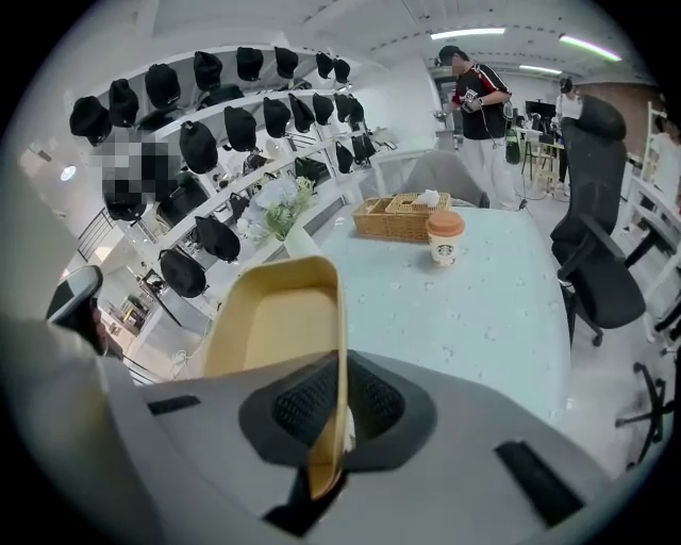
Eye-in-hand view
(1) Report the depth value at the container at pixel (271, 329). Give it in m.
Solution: 0.159 m
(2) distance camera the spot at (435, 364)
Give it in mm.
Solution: 237 mm
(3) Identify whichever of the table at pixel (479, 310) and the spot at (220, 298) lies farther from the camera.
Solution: the spot at (220, 298)
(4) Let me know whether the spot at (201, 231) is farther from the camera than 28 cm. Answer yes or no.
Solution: yes
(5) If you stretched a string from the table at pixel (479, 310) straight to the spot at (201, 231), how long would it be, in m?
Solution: 0.960 m
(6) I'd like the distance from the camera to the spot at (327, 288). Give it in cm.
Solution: 17.7 cm
